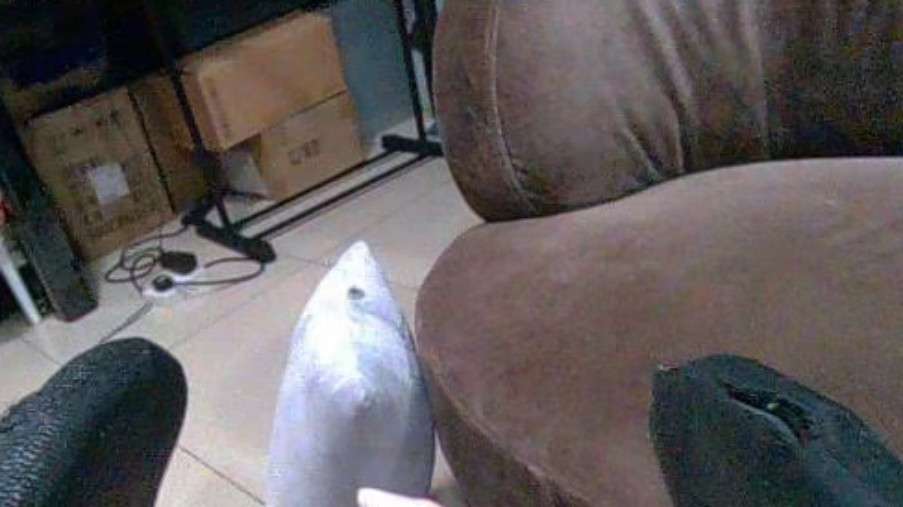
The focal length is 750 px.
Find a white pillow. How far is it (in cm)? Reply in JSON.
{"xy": [352, 430], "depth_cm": 61.2}
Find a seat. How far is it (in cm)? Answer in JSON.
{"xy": [689, 93], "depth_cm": 74.1}
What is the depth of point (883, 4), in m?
0.657
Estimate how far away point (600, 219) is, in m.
0.683
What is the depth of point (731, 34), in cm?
72.1
